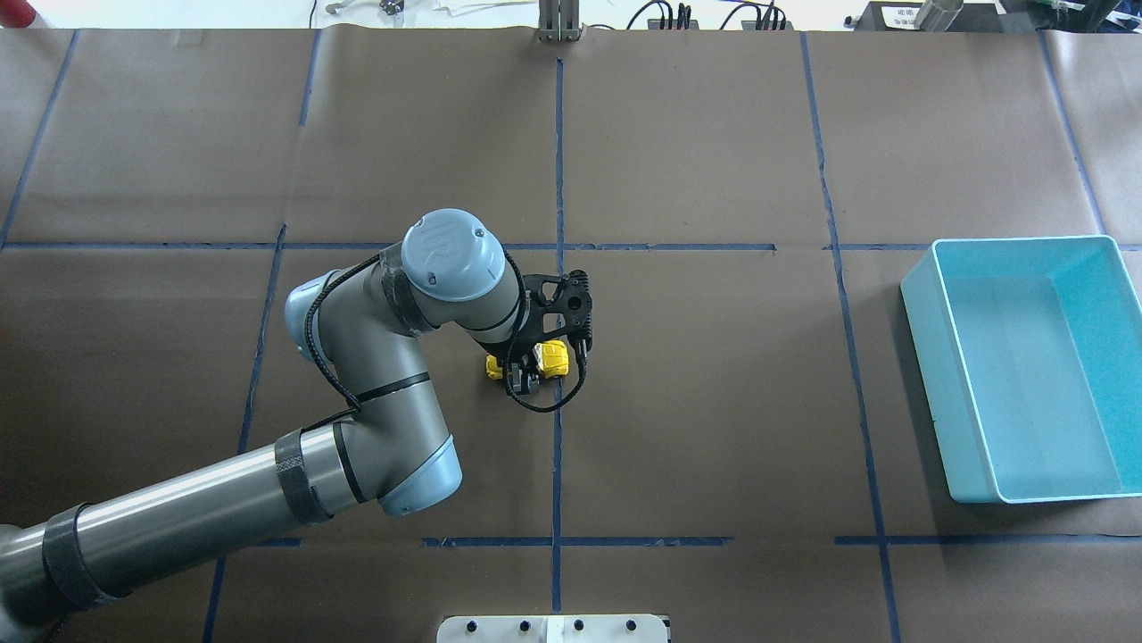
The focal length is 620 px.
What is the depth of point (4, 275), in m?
0.87
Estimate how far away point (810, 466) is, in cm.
79.1
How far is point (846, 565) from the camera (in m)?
0.75
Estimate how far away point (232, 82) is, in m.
1.00
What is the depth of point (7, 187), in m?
0.92
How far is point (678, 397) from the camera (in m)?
0.82
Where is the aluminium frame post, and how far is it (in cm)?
(558, 20), 99.0 cm
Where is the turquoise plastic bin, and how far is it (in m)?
(1029, 349), 0.839 m
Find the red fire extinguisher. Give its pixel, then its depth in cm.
(13, 13), 114.1 cm
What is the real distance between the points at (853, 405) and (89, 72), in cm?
126.6
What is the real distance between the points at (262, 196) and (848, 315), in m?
0.86
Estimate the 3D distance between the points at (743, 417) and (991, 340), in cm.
36.3
